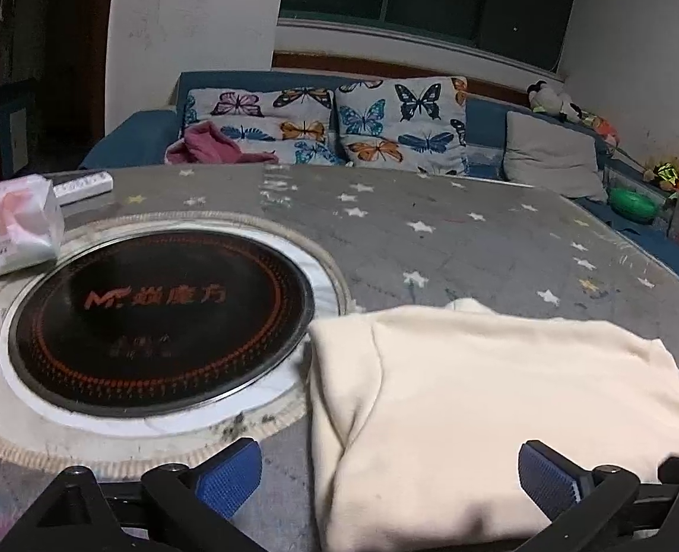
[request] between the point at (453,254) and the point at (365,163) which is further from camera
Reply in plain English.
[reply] The point at (365,163) is the more distant one.
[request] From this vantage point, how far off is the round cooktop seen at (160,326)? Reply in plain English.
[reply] It's about 280 mm away.
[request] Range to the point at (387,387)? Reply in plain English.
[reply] I'd estimate 210 mm.
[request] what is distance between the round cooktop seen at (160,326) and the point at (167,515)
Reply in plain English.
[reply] Estimated: 224 mm.
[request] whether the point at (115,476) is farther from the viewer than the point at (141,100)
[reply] no
